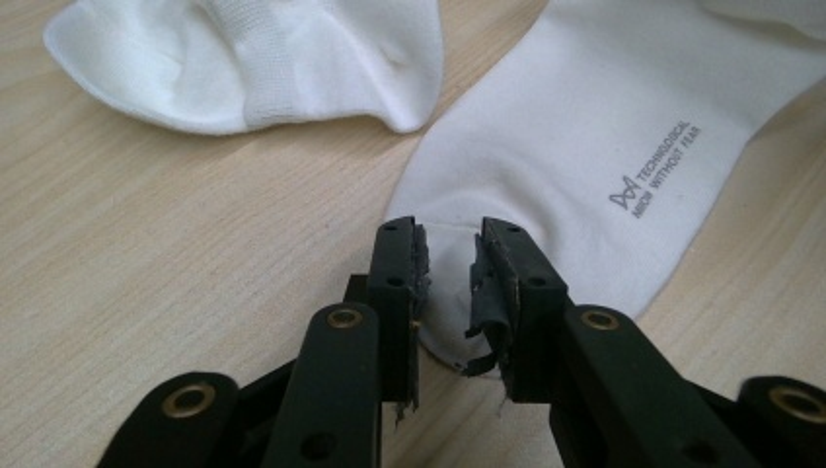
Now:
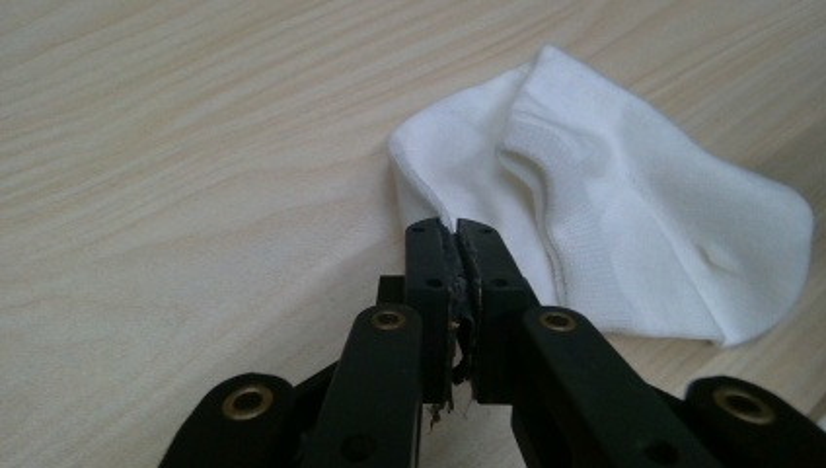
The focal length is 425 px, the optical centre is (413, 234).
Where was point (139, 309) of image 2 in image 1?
out of view
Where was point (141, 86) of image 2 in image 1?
out of view
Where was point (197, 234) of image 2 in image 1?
out of view
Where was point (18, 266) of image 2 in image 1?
out of view
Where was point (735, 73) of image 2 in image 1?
out of view
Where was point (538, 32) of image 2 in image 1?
out of view
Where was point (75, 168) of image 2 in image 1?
out of view
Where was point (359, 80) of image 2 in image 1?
out of view
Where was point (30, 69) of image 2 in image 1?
out of view
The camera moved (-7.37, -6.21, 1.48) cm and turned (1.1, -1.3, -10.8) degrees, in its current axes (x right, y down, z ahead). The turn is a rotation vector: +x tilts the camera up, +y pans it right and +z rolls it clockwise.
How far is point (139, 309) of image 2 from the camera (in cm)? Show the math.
Same point in image 1: out of view, so can't triangulate
Depth ≈ 11.1 cm
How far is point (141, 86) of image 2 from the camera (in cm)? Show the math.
Same point in image 1: out of view, so can't triangulate
Depth ≈ 14.0 cm
